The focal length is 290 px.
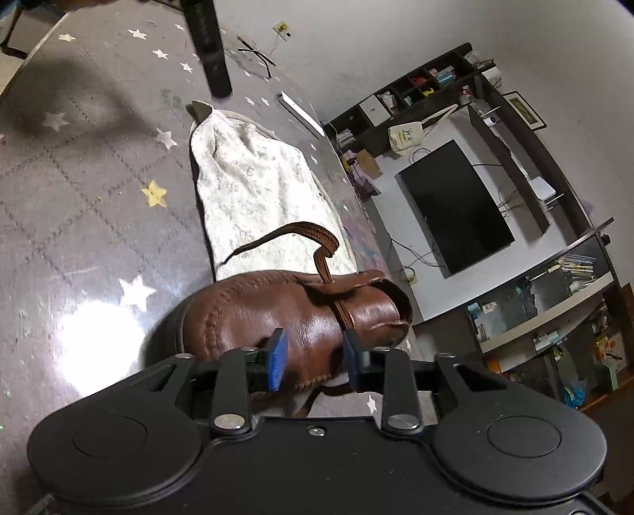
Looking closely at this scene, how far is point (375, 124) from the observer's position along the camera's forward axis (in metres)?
2.377

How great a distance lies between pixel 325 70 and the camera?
2021 millimetres

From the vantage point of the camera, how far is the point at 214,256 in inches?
8.76

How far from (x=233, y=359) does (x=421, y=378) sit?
6.3 centimetres

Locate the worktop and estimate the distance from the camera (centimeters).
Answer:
(79, 206), 13.8 centimeters

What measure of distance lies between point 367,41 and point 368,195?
139.5 cm

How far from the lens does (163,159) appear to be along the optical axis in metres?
0.222

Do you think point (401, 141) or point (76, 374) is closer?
point (76, 374)

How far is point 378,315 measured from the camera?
0.711ft

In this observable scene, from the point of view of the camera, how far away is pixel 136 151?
7.73 inches

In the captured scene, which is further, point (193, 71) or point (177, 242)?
point (193, 71)

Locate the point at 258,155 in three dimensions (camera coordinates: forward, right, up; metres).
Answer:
(0.379, -0.079, 0.147)

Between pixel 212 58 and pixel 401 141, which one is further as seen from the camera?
pixel 401 141

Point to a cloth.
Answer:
(253, 185)

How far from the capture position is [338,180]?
65.3cm

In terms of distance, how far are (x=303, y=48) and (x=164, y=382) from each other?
234.1 centimetres

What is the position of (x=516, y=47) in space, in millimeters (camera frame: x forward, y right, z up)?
(1814, 1971, 2135)

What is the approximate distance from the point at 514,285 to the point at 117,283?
7.072 feet

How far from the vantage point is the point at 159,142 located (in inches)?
8.79
